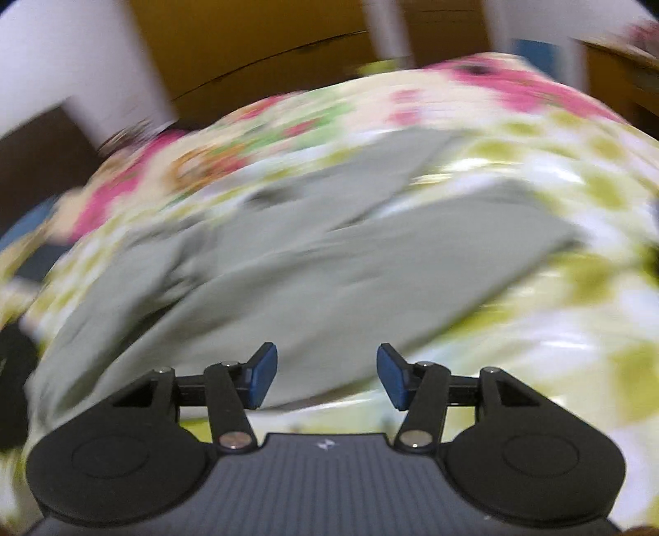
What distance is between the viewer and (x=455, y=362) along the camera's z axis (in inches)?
7.48

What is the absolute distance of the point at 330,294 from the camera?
0.26 metres

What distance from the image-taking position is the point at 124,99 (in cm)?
149.6

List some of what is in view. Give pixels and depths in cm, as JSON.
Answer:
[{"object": "pants", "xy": [312, 264], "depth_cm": 27.8}]

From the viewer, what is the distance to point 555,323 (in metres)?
0.17

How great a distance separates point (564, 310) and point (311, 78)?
2192 mm

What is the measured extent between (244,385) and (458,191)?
329 mm

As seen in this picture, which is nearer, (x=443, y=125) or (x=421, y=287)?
(x=421, y=287)

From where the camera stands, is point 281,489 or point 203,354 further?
point 203,354

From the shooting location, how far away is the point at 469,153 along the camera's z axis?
0.37 m

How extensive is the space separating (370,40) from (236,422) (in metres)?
2.29

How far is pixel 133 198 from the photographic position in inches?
30.66

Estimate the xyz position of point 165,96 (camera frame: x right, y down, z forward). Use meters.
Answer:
(-1.255, -1.396, 1.873)

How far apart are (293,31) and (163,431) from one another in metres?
2.27

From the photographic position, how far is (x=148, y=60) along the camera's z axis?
163.4 centimetres

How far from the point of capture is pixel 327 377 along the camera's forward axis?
0.21m

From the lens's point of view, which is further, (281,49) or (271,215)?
(281,49)

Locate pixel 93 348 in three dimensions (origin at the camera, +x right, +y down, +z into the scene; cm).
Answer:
(-26.4, 8.4, 26.9)
